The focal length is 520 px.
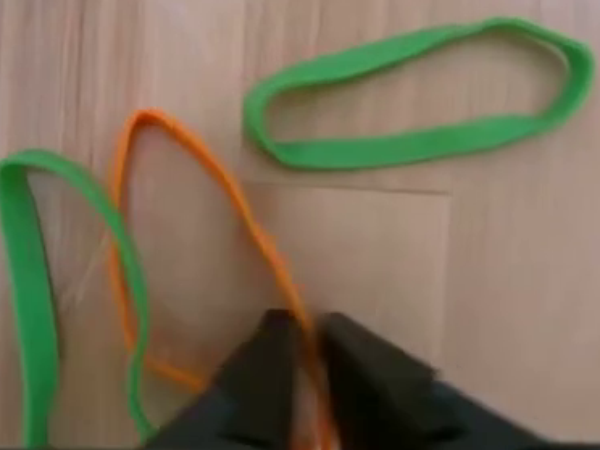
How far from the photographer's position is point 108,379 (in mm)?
93

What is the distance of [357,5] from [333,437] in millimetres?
87

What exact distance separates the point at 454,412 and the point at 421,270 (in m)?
0.049

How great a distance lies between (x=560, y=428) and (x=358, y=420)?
69mm

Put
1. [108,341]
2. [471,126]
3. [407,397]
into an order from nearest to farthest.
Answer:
[407,397] < [108,341] < [471,126]

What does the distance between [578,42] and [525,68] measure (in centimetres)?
1.3

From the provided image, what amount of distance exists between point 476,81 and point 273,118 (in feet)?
0.147

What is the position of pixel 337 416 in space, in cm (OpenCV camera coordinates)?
(0.7, 3.4, 9.3)

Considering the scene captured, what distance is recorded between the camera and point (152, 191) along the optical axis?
0.309 ft

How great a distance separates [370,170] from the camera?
107mm

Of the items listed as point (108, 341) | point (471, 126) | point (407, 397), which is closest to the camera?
point (407, 397)

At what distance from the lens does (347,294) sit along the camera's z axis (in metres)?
0.106

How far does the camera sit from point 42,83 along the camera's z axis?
0.088m

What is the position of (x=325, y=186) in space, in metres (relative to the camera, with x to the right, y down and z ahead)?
(0.005, -0.008, 0.104)

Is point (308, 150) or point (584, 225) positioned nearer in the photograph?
point (308, 150)

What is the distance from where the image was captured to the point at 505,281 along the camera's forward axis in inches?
4.63

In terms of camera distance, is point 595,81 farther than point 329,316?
Yes

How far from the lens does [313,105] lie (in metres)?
0.103

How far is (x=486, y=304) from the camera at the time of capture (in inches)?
4.58

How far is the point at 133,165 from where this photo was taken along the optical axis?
9.3cm

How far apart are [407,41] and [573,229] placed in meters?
0.057

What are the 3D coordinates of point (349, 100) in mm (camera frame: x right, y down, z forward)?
(9, -24, 105)
